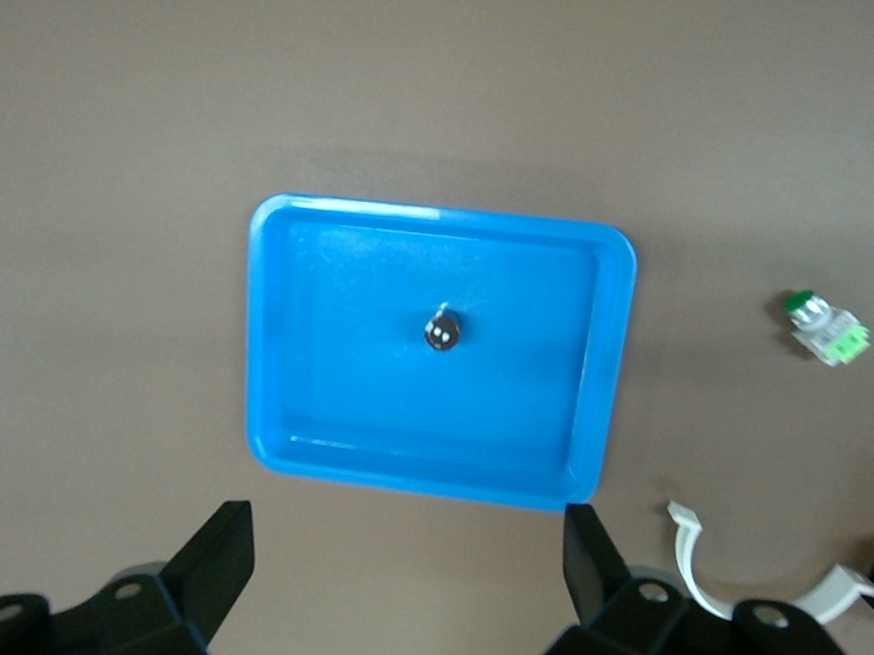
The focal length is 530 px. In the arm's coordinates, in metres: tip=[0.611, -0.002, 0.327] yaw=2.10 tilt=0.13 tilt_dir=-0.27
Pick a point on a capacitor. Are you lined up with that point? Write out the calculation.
Capacitor: at (441, 330)
Spot straight below the gripper: (464, 335)
Offset right in the image ≈ -0.017 m
Offset up in the image ≈ 0.013 m
Image right, in the arm's axes = (cos(yaw), sin(yaw)) = (cos(2.10), sin(2.10)) = (-0.505, 0.863)
Image up, in the arm's axes = (-sin(yaw), cos(yaw)) = (-0.863, -0.505)
Move = offset right * image right + offset up * image up = -0.017 * (-0.505, 0.863) + 0.013 * (-0.863, -0.505) = (-0.003, -0.021) m
Goal = tip + move = (0.611, -0.002) + (-0.003, -0.021) = (0.608, -0.023) m
Distance to move = sqrt((-0.003)^2 + (-0.021)^2) = 0.021 m
Lined up (within 0.02 m)? 0.021 >= 0.02, so no
